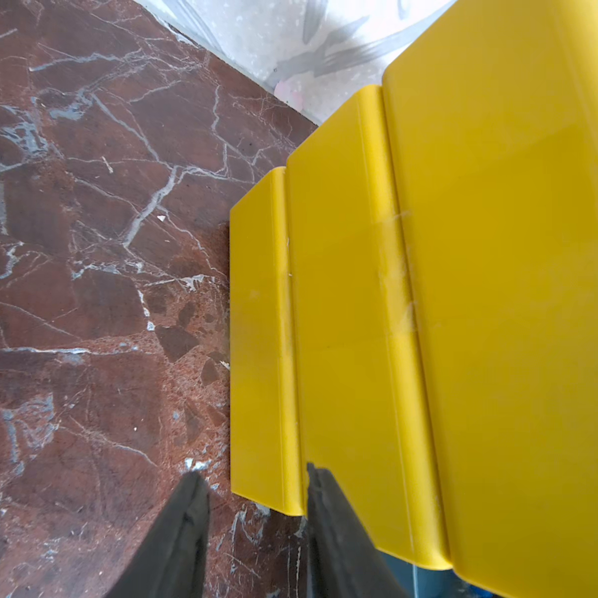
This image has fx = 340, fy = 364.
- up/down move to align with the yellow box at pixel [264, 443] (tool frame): down 7 cm
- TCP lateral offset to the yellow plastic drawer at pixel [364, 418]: right 5 cm
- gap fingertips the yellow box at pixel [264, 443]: 11 cm
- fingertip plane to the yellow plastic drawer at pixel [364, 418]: 4 cm
